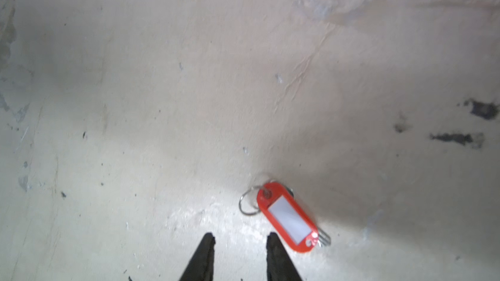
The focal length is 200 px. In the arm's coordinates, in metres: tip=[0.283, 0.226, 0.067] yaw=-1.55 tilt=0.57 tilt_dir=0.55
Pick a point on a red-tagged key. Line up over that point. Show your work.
Red-tagged key: at (290, 220)
Going straight down, the gripper lands at: (259, 212)
Error right in the image ~ 0.021 m
Error up in the image ~ -0.002 m
Image right, in the arm's axes = (cos(yaw), sin(yaw)) = (cos(-1.55), sin(-1.55)) = (0.021, -1.000)
Image up, in the arm's axes = (-sin(yaw), cos(yaw)) = (1.000, 0.021)
Move = error right * image right + error up * image up = 0.021 * (0.021, -1.000) + (-0.002) * (1.000, 0.021) = (-0.002, -0.021) m
Target = tip + move = (0.283, 0.226) + (-0.002, -0.021) = (0.281, 0.205) m
Length of the move = sqrt((-0.002)**2 + (-0.021)**2) = 0.021 m
Already lined up (within 0.02 m)? 0.021 >= 0.02, so no
